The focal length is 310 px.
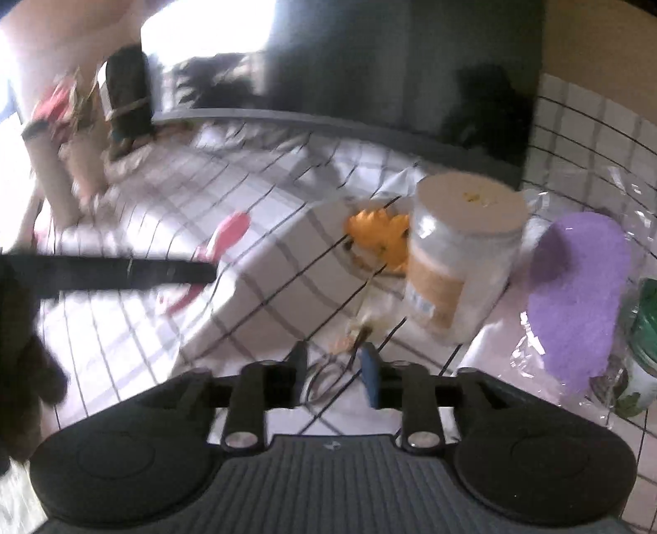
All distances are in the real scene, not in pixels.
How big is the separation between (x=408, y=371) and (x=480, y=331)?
11.7cm

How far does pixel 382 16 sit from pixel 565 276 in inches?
9.42

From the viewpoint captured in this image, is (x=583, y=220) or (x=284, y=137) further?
(x=284, y=137)

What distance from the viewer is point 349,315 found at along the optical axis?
0.23 meters

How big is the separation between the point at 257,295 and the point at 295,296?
30 mm

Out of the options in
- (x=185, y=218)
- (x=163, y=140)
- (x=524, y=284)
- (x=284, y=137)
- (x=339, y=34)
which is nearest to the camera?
(x=524, y=284)

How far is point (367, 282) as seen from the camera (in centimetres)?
25.1

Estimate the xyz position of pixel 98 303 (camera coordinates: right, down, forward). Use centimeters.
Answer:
(-24.6, 3.7, 26.3)

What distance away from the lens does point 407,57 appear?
203 mm

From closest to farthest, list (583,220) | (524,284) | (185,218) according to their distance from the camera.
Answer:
1. (583,220)
2. (524,284)
3. (185,218)

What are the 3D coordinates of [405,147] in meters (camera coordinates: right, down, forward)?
(0.066, -0.105, 0.252)

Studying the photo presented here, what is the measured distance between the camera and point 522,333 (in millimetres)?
157

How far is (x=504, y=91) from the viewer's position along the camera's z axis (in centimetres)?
16.4

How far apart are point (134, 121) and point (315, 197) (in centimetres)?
62.5

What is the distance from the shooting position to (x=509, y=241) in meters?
0.14

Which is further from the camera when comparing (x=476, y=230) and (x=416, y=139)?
(x=416, y=139)

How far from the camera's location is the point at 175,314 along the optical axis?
0.24m

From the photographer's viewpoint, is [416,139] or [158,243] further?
[158,243]

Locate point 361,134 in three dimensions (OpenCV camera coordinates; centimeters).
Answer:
(3.1, -12.7, 27.7)

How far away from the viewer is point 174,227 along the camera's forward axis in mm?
287

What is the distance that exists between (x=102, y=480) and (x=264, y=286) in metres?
0.20

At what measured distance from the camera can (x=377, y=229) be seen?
26.0 centimetres

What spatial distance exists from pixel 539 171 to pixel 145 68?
780 millimetres
